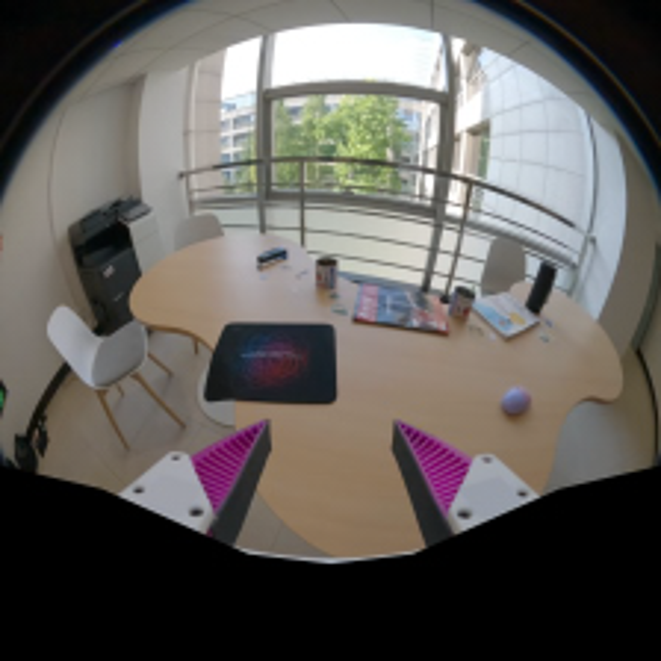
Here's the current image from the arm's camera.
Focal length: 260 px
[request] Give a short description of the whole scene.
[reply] A curved wooden table stands in a bright office beside big windows with a metal railing, and trees and buildings are visible outside. Various items such as a dark mat, reading material and a rounded purple object lie on the table. White chairs surround it, and a dark office machine stands by the wall on the left.
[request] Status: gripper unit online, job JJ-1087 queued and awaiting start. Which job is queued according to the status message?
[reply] Job JJ-1087
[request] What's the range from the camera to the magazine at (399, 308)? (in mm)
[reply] 756 mm
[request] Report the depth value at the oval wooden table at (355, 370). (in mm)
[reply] 569 mm
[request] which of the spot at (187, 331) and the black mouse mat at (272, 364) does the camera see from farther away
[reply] the spot at (187, 331)
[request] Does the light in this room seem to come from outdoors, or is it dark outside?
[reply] It is daytime, and bright natural light comes in from outdoors.
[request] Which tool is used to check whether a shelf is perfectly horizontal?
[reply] A spirit level
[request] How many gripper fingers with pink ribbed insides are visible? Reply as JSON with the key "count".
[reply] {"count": 2}
